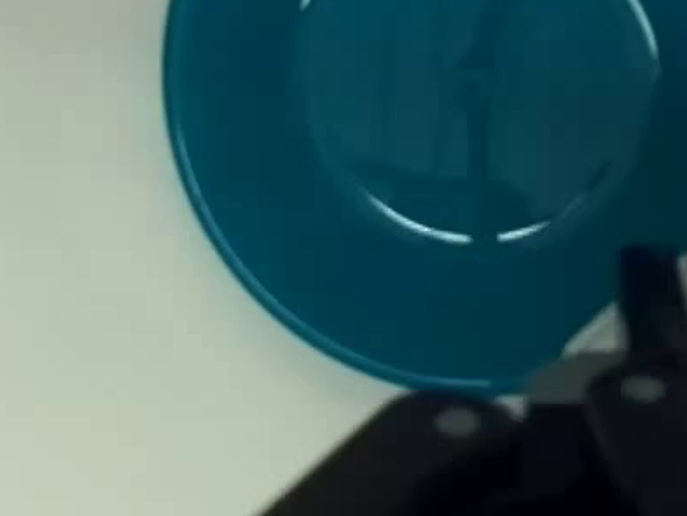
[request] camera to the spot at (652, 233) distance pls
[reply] approx. 19.8 cm
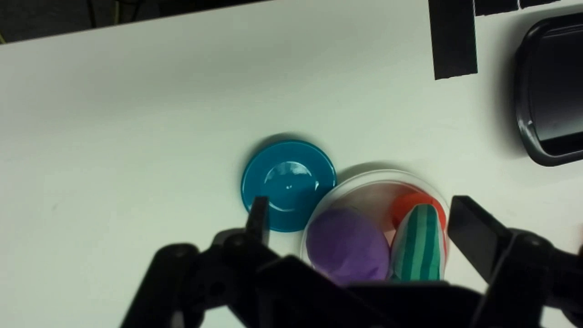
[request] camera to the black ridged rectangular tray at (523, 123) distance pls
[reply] approx. 35.0 cm
